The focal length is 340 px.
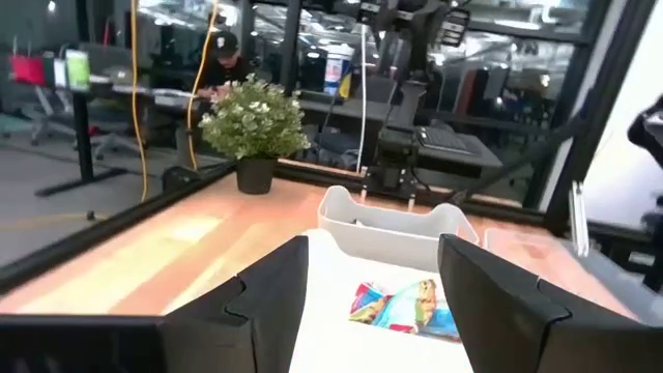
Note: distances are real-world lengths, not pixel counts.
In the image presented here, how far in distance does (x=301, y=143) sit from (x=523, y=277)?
0.593 m

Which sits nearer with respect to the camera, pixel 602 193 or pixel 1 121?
pixel 602 193

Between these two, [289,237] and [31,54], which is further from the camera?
[31,54]

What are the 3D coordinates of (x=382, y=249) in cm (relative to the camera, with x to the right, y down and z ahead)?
(5.5, 6.8, 38.5)

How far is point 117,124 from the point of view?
366.0 cm

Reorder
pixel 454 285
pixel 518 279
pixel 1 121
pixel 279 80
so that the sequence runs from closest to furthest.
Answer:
1. pixel 518 279
2. pixel 454 285
3. pixel 279 80
4. pixel 1 121

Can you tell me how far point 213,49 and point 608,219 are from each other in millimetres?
2644

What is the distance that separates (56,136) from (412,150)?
4794 millimetres

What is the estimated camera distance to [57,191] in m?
2.608

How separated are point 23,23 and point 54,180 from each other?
8.154ft

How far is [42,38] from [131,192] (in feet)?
8.816

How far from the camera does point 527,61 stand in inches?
104.05

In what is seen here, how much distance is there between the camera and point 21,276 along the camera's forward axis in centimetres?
34.1

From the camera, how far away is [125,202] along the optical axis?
2.597 metres

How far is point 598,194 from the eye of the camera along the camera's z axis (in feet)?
2.475

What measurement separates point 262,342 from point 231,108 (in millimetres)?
590

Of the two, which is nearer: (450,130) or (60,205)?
(450,130)

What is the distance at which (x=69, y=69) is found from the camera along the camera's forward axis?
2.173m

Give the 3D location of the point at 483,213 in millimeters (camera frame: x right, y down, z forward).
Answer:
(336, 54, 756)

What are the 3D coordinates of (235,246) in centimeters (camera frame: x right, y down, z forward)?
(-14.3, 8.1, 48.4)

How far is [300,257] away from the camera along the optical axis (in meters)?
0.089

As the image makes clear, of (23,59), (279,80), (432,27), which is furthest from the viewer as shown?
(23,59)

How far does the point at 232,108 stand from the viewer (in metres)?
0.598
